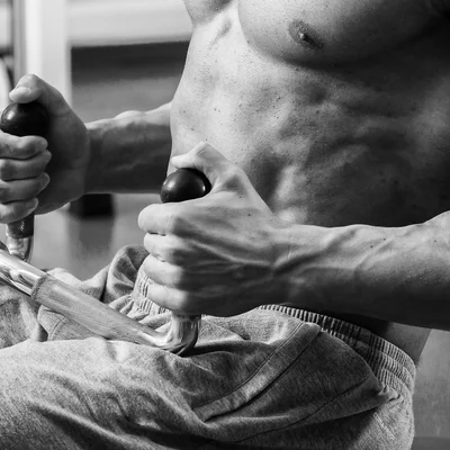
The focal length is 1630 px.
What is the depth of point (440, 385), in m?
1.947
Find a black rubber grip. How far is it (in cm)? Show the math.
Position in the image: (24, 127)
Edge pixels: (21, 237), (26, 104)
Size in pixels = √((26 − 21)² + (237 − 104)²) = 133 px
Actual size ≈ 11.5 cm
Distance = focal length × actual size / size in pixels = 1630 × 11.5 / 133 = 140.9 cm
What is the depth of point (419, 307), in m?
1.204
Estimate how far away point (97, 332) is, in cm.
127.7
